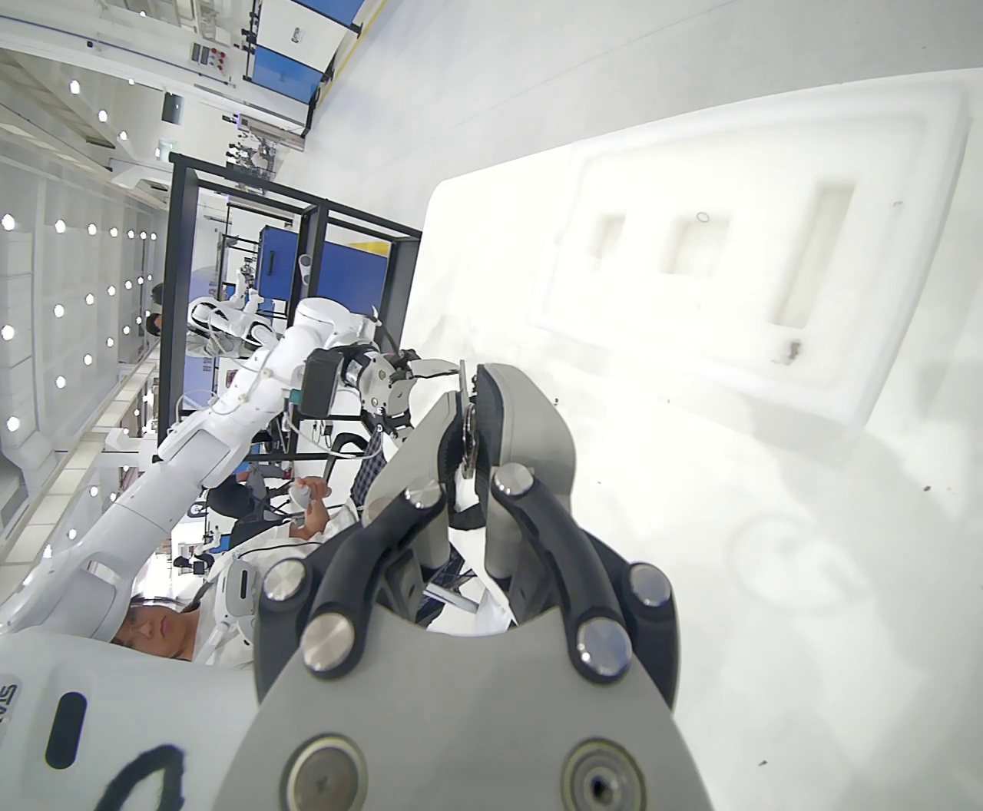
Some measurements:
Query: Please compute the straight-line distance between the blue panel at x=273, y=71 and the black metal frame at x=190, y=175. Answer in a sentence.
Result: From the blue panel at x=273, y=71 to the black metal frame at x=190, y=175 it is 182.0 inches.
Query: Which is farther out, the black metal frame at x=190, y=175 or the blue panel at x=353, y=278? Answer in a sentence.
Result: Checking the black metal frame at x=190, y=175 against the blue panel at x=353, y=278, the farther from the camera turns out to be the blue panel.
